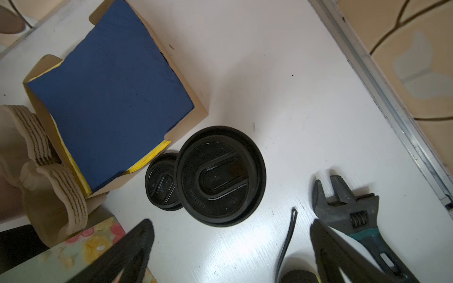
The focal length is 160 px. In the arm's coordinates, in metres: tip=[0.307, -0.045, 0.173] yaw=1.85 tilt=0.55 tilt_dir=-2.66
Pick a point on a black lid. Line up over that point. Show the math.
Black lid: pixel (220, 169)
Where the gripper would land: (236, 204)
Error right in the image ≈ -0.014 m
Error up in the image ≈ 0.027 m
Image right, in the arm's axes = (cos(yaw), sin(yaw)) = (cos(1.85), sin(1.85)) = (-0.276, 0.961)
Image up, in the arm's axes = (-sin(yaw), cos(yaw)) = (-0.961, -0.276)
Move = error right × image right + error up × image up = -0.014 × (-0.276, 0.961) + 0.027 × (-0.961, -0.276) = (-0.022, -0.021) m
Target = tip + move = (0.307, -0.045) + (-0.022, -0.021) = (0.285, -0.066) m
Length of the move = √((-0.022)² + (-0.021)²) = 0.030 m
Lined up before moving (within 0.02 m)? 0.030 ≥ 0.02, so no
